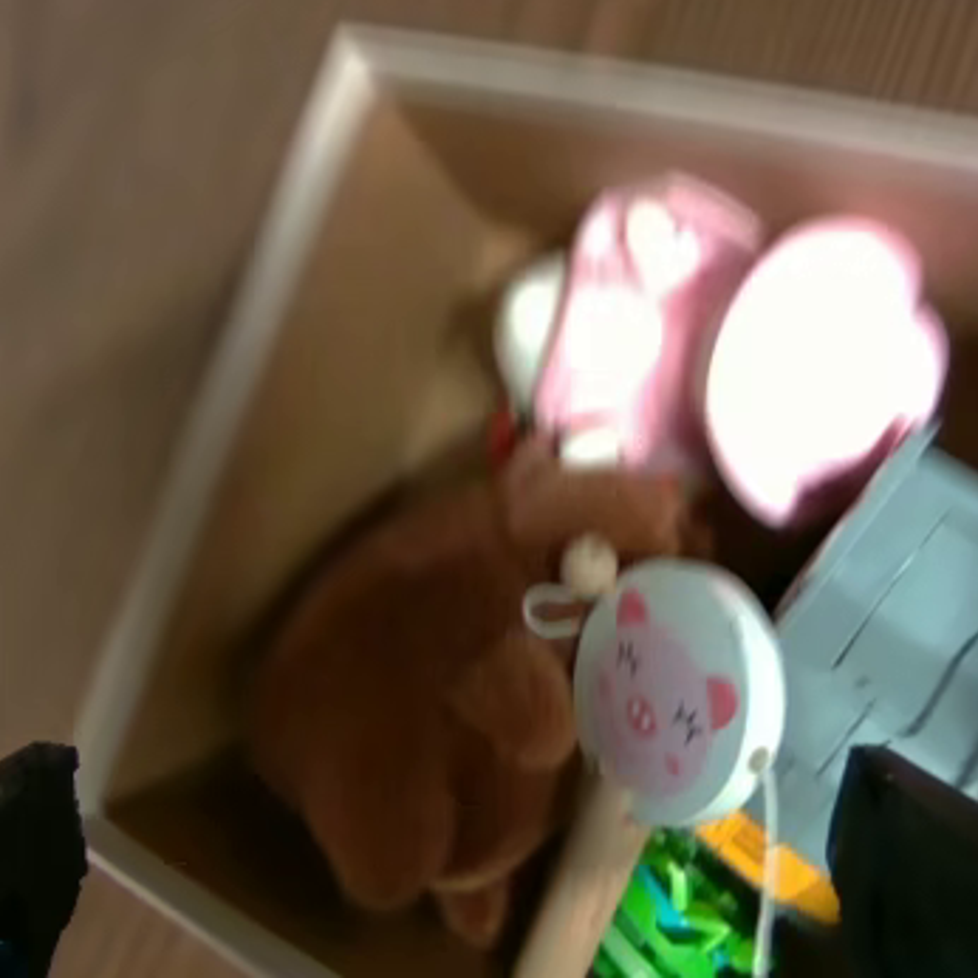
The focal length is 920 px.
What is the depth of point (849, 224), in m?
0.199
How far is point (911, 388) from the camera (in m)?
0.201
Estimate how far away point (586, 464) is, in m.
0.215
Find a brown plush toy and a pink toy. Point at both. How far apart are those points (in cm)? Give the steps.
Brown plush toy: pixel (414, 693), depth ≈ 19.8 cm
Pink toy: pixel (835, 351), depth ≈ 20.0 cm
Gap in the image plane ≈ 11.8 cm
Depth gap = 20.0 - 19.8 = 0.2 cm
Total distance = sqrt(gap in the image plane^2 + depth gap^2) = sqrt(11.8^2 + 0.2^2) = 11.8 cm
